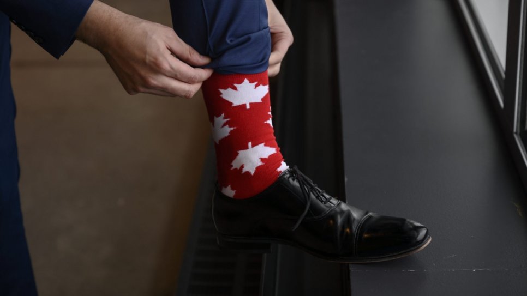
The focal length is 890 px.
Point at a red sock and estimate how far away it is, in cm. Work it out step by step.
Location: (242, 133)
Opposite edges: (233, 74), (253, 195)
Span in the image = sqrt((253 - 233)^2 + (195 - 74)^2) = 123 px
Physical span ≈ 15.9 cm
Distance = focal length * physical span / span in the image = 890 * 15.9 / 123 = 115.0 cm
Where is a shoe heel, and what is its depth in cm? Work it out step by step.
Location: (243, 245)
Opposite edges: (217, 241), (270, 248)
Span in the image = sqrt((270 - 217)^2 + (248 - 241)^2) = 53 px
Physical span ≈ 7.5 cm
Distance = focal length * physical span / span in the image = 890 * 7.5 / 53 = 125.9 cm
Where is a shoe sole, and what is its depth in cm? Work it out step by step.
Location: (267, 243)
Opposite edges: (218, 243), (426, 246)
Span in the image = sqrt((426 - 218)^2 + (246 - 243)^2) = 208 px
Physical span ≈ 29.5 cm
Distance = focal length * physical span / span in the image = 890 * 29.5 / 208 = 126.2 cm
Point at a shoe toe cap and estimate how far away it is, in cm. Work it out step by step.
Location: (389, 236)
Opposite edges: (357, 239), (428, 233)
Span in the image = sqrt((428 - 357)^2 + (239 - 233)^2) = 71 px
Physical span ≈ 9.3 cm
Distance = focal length * physical span / span in the image = 890 * 9.3 / 71 = 116.6 cm
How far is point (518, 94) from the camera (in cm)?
137.4
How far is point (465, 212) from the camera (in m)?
1.247
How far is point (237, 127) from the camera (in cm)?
114.2
